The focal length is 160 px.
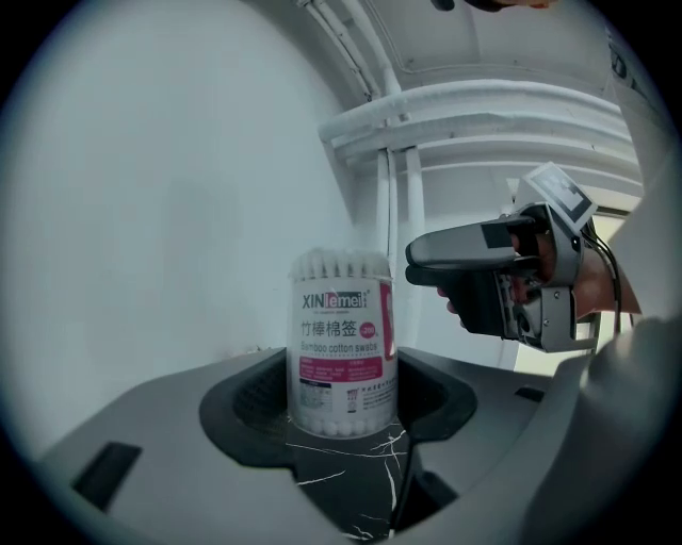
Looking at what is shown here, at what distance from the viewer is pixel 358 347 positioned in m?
0.06

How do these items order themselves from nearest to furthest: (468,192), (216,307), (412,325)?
(216,307) < (412,325) < (468,192)

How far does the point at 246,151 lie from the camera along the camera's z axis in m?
0.52

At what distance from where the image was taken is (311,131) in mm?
839

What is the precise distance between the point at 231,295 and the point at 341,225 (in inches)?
34.17

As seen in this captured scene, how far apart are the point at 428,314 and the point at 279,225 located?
1.02 metres

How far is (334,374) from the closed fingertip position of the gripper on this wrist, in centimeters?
5.1

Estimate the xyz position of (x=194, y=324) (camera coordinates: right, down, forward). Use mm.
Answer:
(-472, 171, 400)

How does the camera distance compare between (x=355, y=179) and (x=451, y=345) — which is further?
(x=355, y=179)

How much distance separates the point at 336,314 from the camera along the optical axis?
0.07m

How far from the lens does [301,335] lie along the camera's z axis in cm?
6.8

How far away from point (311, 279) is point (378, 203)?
1.05m

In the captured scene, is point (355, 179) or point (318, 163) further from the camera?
point (355, 179)

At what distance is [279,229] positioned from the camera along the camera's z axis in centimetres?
70.3

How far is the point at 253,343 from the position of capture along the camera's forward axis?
58.3 cm

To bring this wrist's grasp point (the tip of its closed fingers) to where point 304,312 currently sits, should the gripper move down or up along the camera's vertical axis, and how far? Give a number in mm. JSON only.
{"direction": "up", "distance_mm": 35}

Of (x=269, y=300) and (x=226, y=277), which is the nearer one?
(x=226, y=277)

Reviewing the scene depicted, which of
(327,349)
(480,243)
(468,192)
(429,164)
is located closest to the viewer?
(327,349)

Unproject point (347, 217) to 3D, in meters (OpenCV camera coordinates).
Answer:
(0.055, -0.428, 1.241)

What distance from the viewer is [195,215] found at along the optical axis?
0.40 m

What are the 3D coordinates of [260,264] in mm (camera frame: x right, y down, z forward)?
(-333, -28, 626)

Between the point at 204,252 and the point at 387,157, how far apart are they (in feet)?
4.01

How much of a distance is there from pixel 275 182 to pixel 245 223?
25.7cm

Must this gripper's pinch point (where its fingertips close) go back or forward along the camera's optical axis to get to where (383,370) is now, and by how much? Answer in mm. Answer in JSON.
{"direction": "back", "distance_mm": 45}

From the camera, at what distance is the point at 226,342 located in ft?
1.61

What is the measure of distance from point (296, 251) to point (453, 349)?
1105mm

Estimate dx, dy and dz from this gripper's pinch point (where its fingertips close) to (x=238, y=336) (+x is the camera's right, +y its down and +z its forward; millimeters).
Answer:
(-402, 199, 422)
